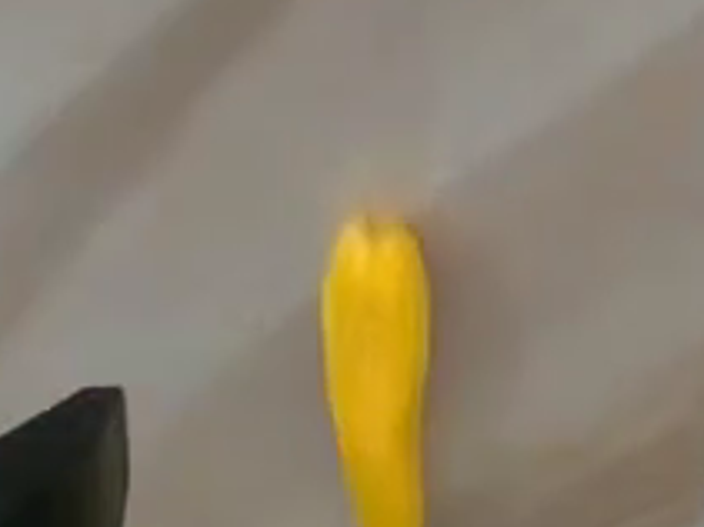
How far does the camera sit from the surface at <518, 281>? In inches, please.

7.5in.

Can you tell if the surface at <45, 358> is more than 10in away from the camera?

No

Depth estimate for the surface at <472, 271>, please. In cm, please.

Roughly 19.0cm.

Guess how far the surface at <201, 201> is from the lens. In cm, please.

About 18.3cm from the camera.

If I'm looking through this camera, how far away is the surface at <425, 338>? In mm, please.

Somewhere near 182mm.

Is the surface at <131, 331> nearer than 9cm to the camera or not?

No

